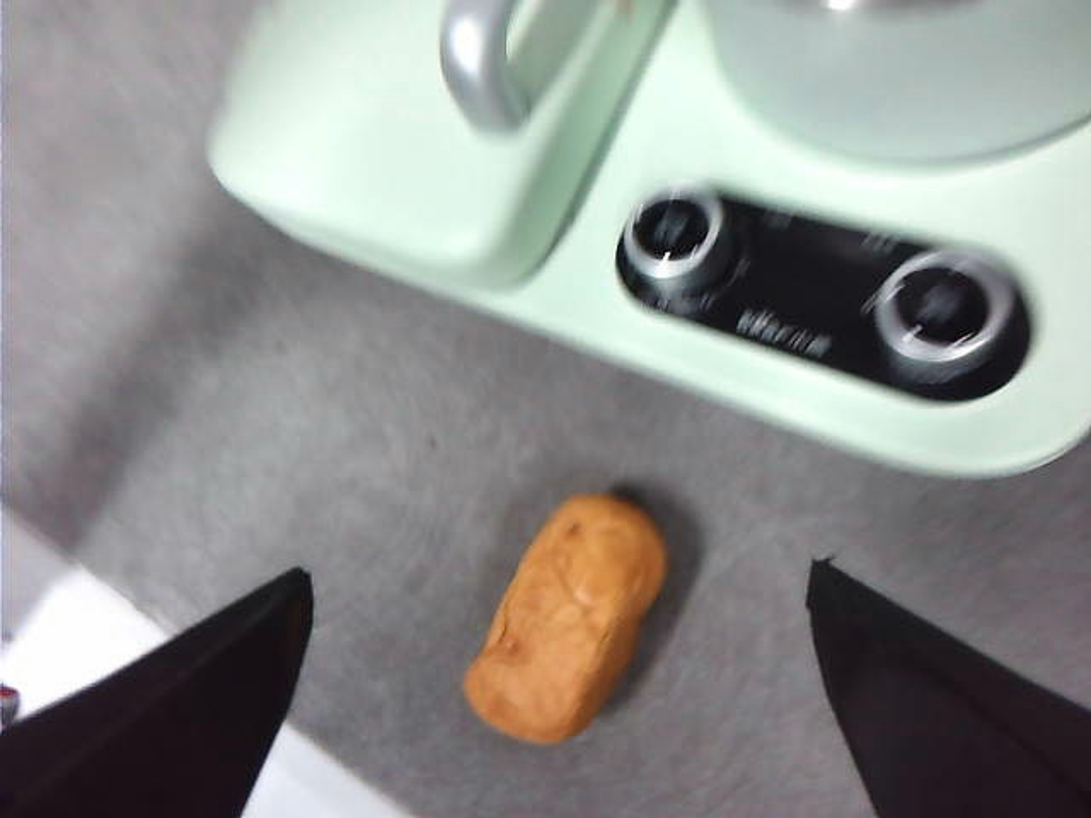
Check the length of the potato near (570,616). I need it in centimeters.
It comes to about 9.1 centimeters.
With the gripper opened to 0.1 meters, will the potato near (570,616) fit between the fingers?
yes
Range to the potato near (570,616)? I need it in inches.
It's about 10.4 inches away.
